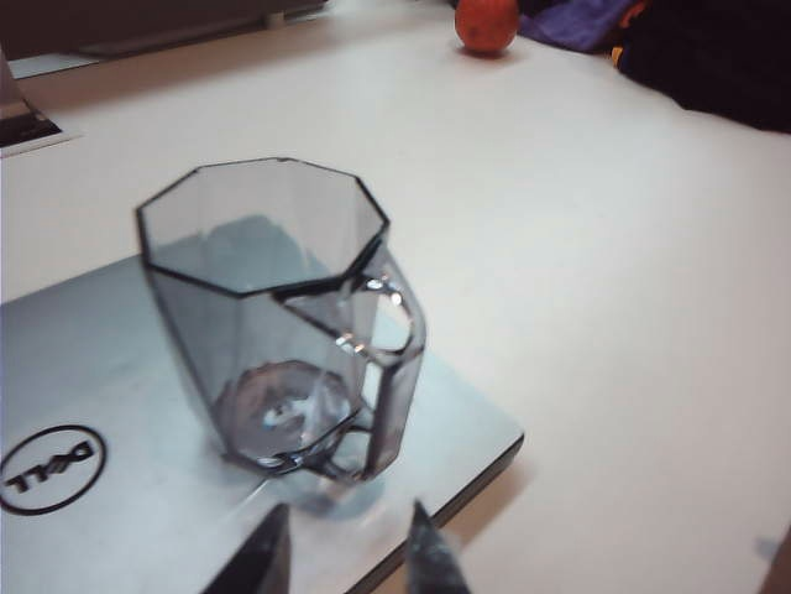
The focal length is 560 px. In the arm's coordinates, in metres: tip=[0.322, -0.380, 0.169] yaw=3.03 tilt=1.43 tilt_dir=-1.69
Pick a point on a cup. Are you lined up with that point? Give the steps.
Cup: pixel (281, 314)
Going straight down, the gripper lands: below the image
Error right in the image ~ -0.026 m
Error up in the image ~ 0.073 m
Image right, in the arm's axes = (cos(yaw), sin(yaw)) = (cos(3.03), sin(3.03)) = (-0.994, 0.111)
Image up, in the arm's axes = (-sin(yaw), cos(yaw)) = (-0.111, -0.994)
Move = error right * image right + error up * image up = -0.026 * (-0.994, 0.111) + 0.073 * (-0.111, -0.994) = (0.018, -0.075) m
New position = tip + move = (0.322, -0.380) + (0.018, -0.075) = (0.340, -0.455) m
Length of the move = sqrt(0.018**2 + (-0.075)**2) = 0.077 m
Lined up (within 0.02 m)? 0.077 >= 0.02, so no
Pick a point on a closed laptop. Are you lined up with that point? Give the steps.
Closed laptop: pixel (113, 408)
Going straight down, the gripper lands: below the image
Error right in the image ~ -0.115 m
Error up in the image ~ 0.112 m
Image right, in the arm's axes = (cos(yaw), sin(yaw)) = (cos(3.03), sin(3.03)) = (-0.994, 0.111)
Image up, in the arm's axes = (-sin(yaw), cos(yaw)) = (-0.111, -0.994)
Move = error right * image right + error up * image up = -0.115 * (-0.994, 0.111) + 0.112 * (-0.111, -0.994) = (0.102, -0.124) m
New position = tip + move = (0.322, -0.380) + (0.102, -0.124) = (0.424, -0.504) m
Length of the move = sqrt(0.102**2 + (-0.124)**2) = 0.161 m
Lined up (within 0.02 m)? 0.161 >= 0.02, so no
